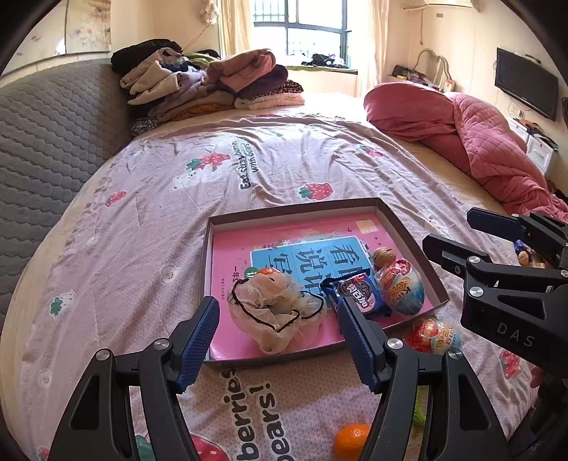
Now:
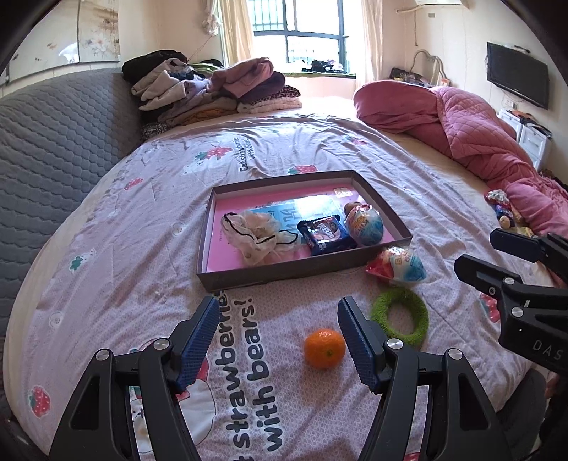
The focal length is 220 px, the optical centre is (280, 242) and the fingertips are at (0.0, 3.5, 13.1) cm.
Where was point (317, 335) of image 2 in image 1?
[349, 435]
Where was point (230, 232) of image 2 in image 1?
[242, 317]
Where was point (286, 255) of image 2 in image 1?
[310, 329]
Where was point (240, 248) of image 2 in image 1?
[256, 338]
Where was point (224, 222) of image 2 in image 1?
[233, 303]
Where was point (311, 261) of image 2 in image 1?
[341, 344]
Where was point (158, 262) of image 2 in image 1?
[148, 322]
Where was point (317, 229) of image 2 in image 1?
[347, 294]
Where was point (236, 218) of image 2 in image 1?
[248, 292]
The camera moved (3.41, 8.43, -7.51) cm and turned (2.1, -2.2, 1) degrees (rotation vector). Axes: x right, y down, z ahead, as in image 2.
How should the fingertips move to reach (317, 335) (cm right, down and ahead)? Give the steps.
Match in image 1: (349, 435)
Lens distortion: too large to triangulate
Depth by eye: about 19.3 cm
Right of the camera: about 3.4 cm
Down from the camera: about 8.8 cm
Offset = (right, down, depth) - fingertips = (3.4, 8.8, 19.3) - (0.0, 3.5, 13.1) = (3.4, 5.3, 6.2) cm
Would closing now pinch that exact spot? no
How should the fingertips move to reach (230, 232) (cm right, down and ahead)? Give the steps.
Match in image 1: (242, 317)
Lens distortion: small
Without the rotation = (242, 317) rotated by (-2.1, 2.2, -1) degrees = (252, 326)
Disparity in y = 326 - 232 = 94 px
Pixels from centre = 326 - 242 = 84 px
Depth = (focal length * move down - pixels from centre * move ahead) / disparity = (220 * 8.43 - 84 * (-7.51)) / 94 = (1854.6 - (-630.84)) / 94 = 2485.44 / 94 = 26.4 cm
Right of the camera = (x - centre x) * depth / focal length = (230 - 280) * 26.4 / 220 = -6.0 cm
Down from the camera = (y - centre y) * depth / focal length = (232 - 242) * 26.4 / 220 = -1.2 cm
Offset = (right, down, depth) - fingertips = (-6.0, -1.2, 26.4) - (0.0, 3.5, 13.1) = (-6.0, -4.7, 13.3) cm
Would closing now pinch that exact spot? no
